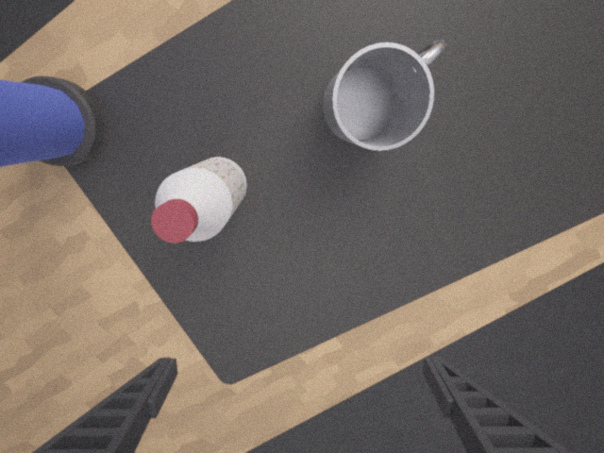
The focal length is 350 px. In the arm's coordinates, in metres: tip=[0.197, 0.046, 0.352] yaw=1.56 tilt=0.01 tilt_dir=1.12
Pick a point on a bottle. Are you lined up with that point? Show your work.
Bottle: at (198, 200)
Going straight down, the gripper lands at: (297, 192)
Gap right in the image ≈ -0.076 m
Gap up in the image ≈ 0.020 m (measured in the arm's xy plane; from this camera angle, the point appears below the landing spot)
Image right, in the arm's axes = (cos(yaw), sin(yaw)) = (cos(1.56), sin(1.56)) = (0.011, 1.000)
Image up, in the arm's axes = (-sin(yaw), cos(yaw)) = (-1.000, 0.011)
Move = gap right × image right + gap up × image up = -0.076 × (0.011, 1.000) + 0.020 × (-1.000, 0.011) = (-0.021, -0.076) m
Target = tip + move = (0.197, 0.046) + (-0.021, -0.076) = (0.176, -0.030) m
Length of the move = √((-0.021)² + (-0.076)²) = 0.079 m
Lined up (within 0.02 m)? 0.079 ≥ 0.02, so no
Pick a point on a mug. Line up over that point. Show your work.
Mug: at (382, 95)
Going straight down, the gripper lands at: (297, 192)
Gap right in the image ≈ 0.091 m
Gap up in the image ≈ 0.106 m
Image right, in the arm's axes = (cos(yaw), sin(yaw)) = (cos(1.56), sin(1.56)) = (0.011, 1.000)
Image up, in the arm's axes = (-sin(yaw), cos(yaw)) = (-1.000, 0.011)
Move = gap right × image right + gap up × image up = 0.091 × (0.011, 1.000) + 0.106 × (-1.000, 0.011) = (-0.105, 0.092) m
Target = tip + move = (0.197, 0.046) + (-0.105, 0.092) = (0.092, 0.138) m
Length of the move = √((-0.105)² + 0.092²) = 0.140 m
Lined up already (within 0.02 m)? 0.140 ≥ 0.02, so no
